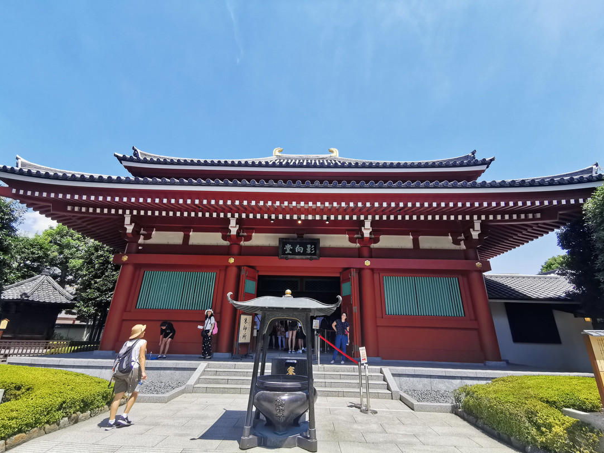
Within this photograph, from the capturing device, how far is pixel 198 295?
9799 millimetres

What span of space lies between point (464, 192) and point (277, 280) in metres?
11.8

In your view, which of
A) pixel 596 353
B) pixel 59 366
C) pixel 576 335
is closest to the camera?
pixel 596 353

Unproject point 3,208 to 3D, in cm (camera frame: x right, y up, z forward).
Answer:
(-1449, 88, 1287)

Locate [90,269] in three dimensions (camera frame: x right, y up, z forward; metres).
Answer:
(-14.22, -2.88, 17.78)

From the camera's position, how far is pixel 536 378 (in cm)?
583

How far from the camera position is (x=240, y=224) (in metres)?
10.1

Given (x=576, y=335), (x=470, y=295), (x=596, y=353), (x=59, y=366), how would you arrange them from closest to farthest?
1. (x=596, y=353)
2. (x=59, y=366)
3. (x=470, y=295)
4. (x=576, y=335)

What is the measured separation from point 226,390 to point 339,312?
970cm

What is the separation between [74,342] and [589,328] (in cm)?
2261

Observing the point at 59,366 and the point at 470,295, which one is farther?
the point at 470,295

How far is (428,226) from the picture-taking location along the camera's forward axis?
994 cm

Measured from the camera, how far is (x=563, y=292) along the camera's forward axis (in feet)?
39.6

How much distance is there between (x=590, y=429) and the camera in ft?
12.7

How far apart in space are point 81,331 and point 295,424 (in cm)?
2874

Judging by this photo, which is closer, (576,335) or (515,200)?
(515,200)

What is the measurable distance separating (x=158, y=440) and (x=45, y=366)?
604 cm

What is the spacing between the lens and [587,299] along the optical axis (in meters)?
7.94

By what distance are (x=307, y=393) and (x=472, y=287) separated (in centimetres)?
764

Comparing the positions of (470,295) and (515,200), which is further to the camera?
(470,295)

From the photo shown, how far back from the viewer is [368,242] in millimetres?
10026

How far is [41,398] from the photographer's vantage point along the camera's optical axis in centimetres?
442

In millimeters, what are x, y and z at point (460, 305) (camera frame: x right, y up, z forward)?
(5620, -2795, 9404)
